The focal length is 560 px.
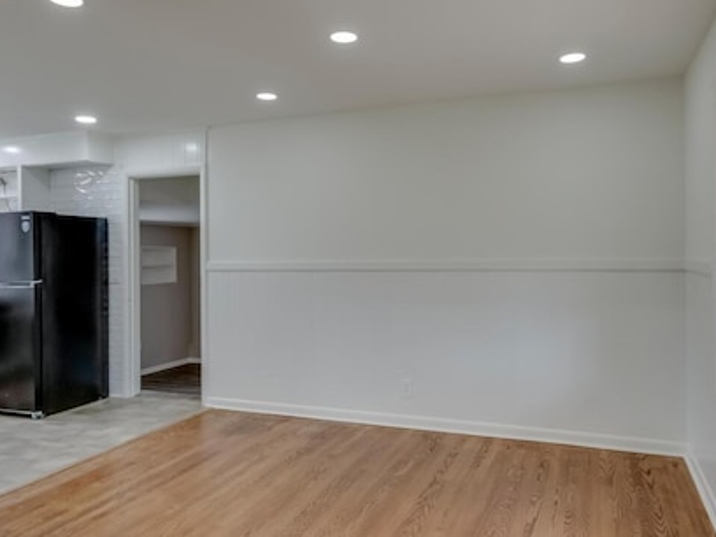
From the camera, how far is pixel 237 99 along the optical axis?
391 cm

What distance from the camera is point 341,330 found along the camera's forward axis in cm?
434

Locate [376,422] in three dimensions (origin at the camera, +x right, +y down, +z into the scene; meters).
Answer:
(0.14, 1.14, 4.24)

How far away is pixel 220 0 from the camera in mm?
2323

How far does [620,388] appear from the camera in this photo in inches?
141

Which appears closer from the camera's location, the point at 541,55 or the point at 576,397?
the point at 541,55

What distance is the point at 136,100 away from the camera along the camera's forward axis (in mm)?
3930

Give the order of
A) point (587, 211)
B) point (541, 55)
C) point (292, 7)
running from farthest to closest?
point (587, 211)
point (541, 55)
point (292, 7)

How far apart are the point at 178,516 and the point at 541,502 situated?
1.82 m

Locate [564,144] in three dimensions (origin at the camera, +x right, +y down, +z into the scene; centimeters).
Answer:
(139, -83, 364)

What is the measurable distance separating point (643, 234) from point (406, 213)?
160 cm

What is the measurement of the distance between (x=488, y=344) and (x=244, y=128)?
262 centimetres

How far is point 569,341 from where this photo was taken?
368cm

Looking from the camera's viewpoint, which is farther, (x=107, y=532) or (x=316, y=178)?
(x=316, y=178)

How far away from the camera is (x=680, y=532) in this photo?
255 cm

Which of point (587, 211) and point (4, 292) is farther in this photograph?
point (4, 292)

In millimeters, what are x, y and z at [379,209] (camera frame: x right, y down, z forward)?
(170, -451, 4181)

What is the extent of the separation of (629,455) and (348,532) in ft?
6.37

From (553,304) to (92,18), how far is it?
10.2 feet

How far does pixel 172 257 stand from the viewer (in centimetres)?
673

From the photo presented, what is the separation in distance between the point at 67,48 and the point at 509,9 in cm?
224

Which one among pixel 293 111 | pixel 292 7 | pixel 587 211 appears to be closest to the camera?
pixel 292 7

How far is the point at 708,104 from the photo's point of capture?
256 cm
